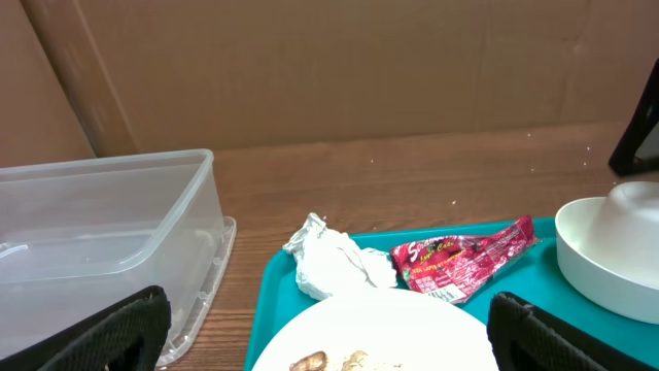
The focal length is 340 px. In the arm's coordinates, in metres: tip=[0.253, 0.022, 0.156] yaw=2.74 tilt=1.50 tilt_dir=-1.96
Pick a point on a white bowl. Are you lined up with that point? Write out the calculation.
White bowl: pixel (628, 297)
Going straight down, the gripper lands: below the image
Error right in the image ≈ 0.203 m
Error up in the image ≈ 0.101 m
Image right, in the arm's axes = (cos(yaw), sin(yaw)) = (cos(2.74), sin(2.74)) = (-0.920, 0.391)
Image up, in the arm's axes = (-sin(yaw), cos(yaw)) = (-0.391, -0.920)
Move = error right × image right + error up × image up = 0.203 × (-0.920, 0.391) + 0.101 × (-0.391, -0.920) = (-0.226, -0.014) m
Goal = tip + move = (0.253, 0.022) + (-0.226, -0.014) = (0.027, 0.008) m
Distance to move = √((-0.226)² + (-0.014)²) = 0.226 m
Lined up (within 0.02 m)? 0.226 ≥ 0.02, so no
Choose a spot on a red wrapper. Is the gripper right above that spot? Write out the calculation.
Red wrapper: pixel (447, 266)
Going straight down, the gripper lands: below the image
Error right in the image ≈ 0.093 m
Error up in the image ≈ 0.161 m
Image right, in the arm's axes = (cos(yaw), sin(yaw)) = (cos(2.74), sin(2.74)) = (-0.920, 0.391)
Image up, in the arm's axes = (-sin(yaw), cos(yaw)) = (-0.391, -0.920)
Move = error right × image right + error up × image up = 0.093 × (-0.920, 0.391) + 0.161 × (-0.391, -0.920) = (-0.149, -0.112) m
Goal = tip + move = (0.253, 0.022) + (-0.149, -0.112) = (0.104, -0.090) m
Distance to move = √((-0.149)² + (-0.112)²) = 0.186 m
Lined up (within 0.02 m)? 0.186 ≥ 0.02, so no
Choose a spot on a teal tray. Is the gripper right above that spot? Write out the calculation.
Teal tray: pixel (531, 277)
Going straight down, the gripper lands: below the image
Error right in the image ≈ 0.169 m
Error up in the image ≈ 0.155 m
Image right, in the arm's axes = (cos(yaw), sin(yaw)) = (cos(2.74), sin(2.74)) = (-0.920, 0.391)
Image up, in the arm's axes = (-sin(yaw), cos(yaw)) = (-0.391, -0.920)
Move = error right × image right + error up × image up = 0.169 × (-0.920, 0.391) + 0.155 × (-0.391, -0.920) = (-0.216, -0.077) m
Goal = tip + move = (0.253, 0.022) + (-0.216, -0.077) = (0.037, -0.055) m
Distance to move = √((-0.216)² + (-0.077)²) = 0.229 m
Lined up (within 0.02 m)? 0.229 ≥ 0.02, so no
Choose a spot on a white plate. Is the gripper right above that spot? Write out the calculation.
White plate: pixel (394, 324)
Going straight down, the gripper lands: below the image
Error right in the image ≈ 0.037 m
Error up in the image ≈ 0.105 m
Image right, in the arm's axes = (cos(yaw), sin(yaw)) = (cos(2.74), sin(2.74)) = (-0.920, 0.391)
Image up, in the arm's axes = (-sin(yaw), cos(yaw)) = (-0.391, -0.920)
Move = error right × image right + error up × image up = 0.037 × (-0.920, 0.391) + 0.105 × (-0.391, -0.920) = (-0.075, -0.082) m
Goal = tip + move = (0.253, 0.022) + (-0.075, -0.082) = (0.178, -0.060) m
Distance to move = √((-0.075)² + (-0.082)²) = 0.111 m
Lined up (within 0.02 m)? 0.111 ≥ 0.02, so no
